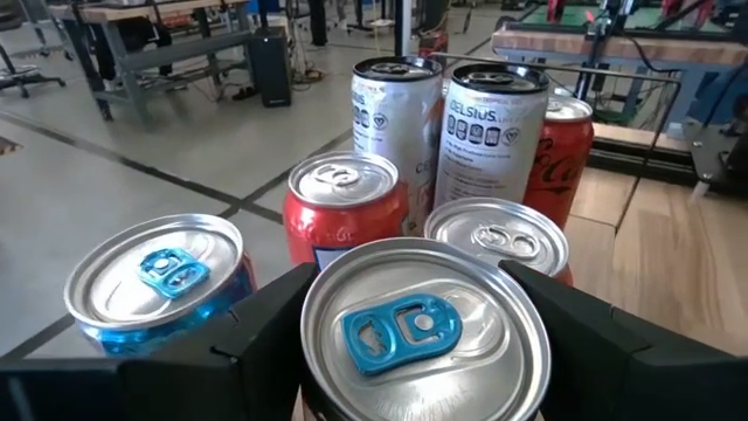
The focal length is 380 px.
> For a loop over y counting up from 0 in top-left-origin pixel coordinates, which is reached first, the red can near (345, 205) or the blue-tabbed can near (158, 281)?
the red can
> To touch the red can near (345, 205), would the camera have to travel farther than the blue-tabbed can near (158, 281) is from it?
yes
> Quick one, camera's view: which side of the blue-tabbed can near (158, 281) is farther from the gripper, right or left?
left
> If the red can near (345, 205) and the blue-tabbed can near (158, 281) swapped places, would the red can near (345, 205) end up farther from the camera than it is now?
no
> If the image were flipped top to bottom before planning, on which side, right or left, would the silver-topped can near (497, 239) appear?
right
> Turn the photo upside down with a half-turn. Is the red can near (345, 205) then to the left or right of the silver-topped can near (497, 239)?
right
